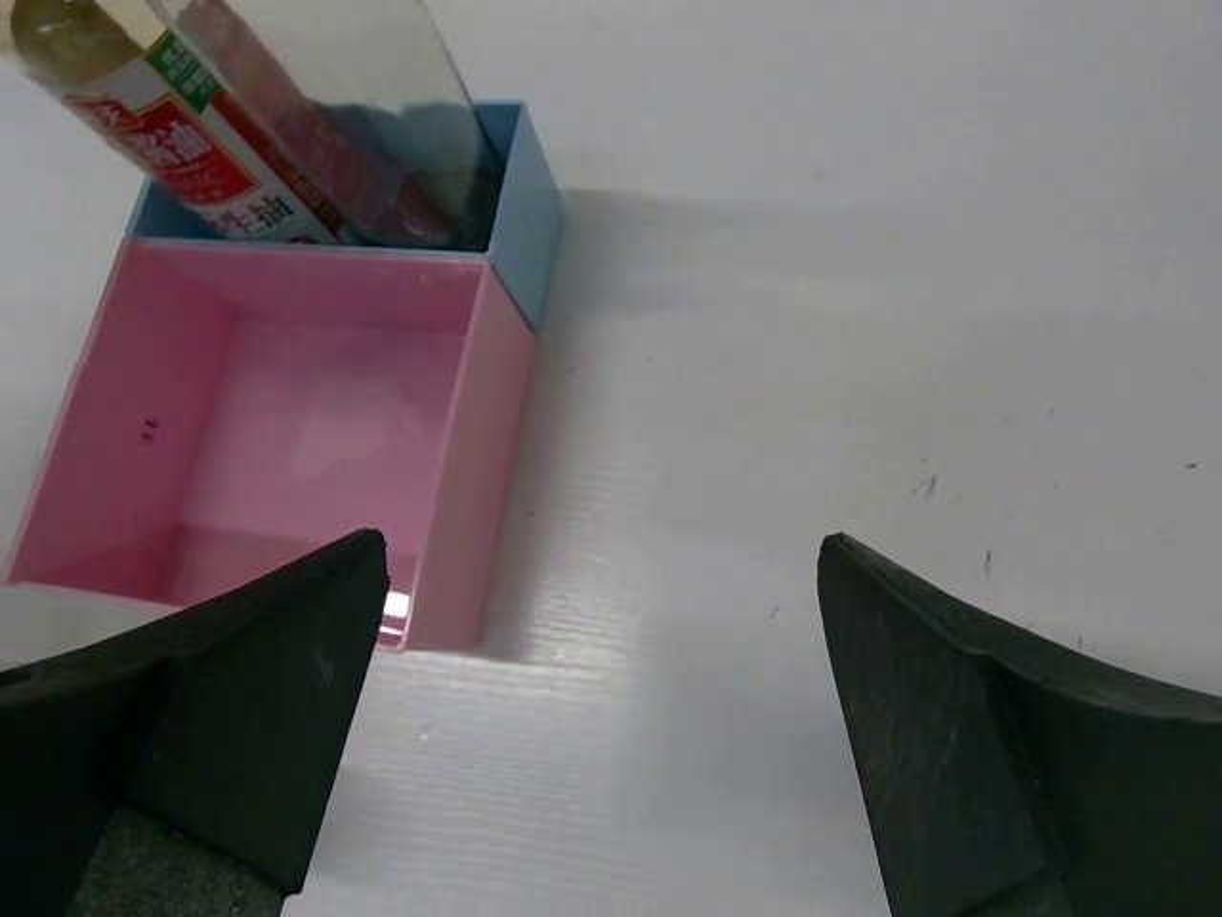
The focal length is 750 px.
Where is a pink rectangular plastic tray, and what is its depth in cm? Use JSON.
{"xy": [461, 423], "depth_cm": 27.9}
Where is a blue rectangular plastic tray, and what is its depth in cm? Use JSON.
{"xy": [537, 191], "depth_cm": 33.1}
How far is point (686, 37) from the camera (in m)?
0.395
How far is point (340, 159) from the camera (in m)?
0.248
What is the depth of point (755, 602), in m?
0.308
